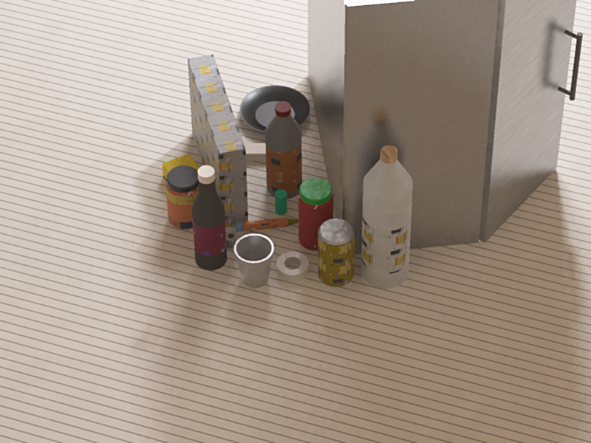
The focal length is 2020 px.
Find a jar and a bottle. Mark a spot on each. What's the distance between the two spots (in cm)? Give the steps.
Jar: at (181, 195), depth ≈ 377.1 cm
Bottle: at (209, 223), depth ≈ 367.7 cm
Gap across the image ≈ 7.7 cm
Depth gap = 377.1 − 367.7 = 9.4 cm
Total distance = √(gap across the image² + depth gap²) = √(7.7² + 9.4²) = 12.2 cm
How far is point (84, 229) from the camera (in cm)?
384.6
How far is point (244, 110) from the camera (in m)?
4.048
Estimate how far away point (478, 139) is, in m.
3.616
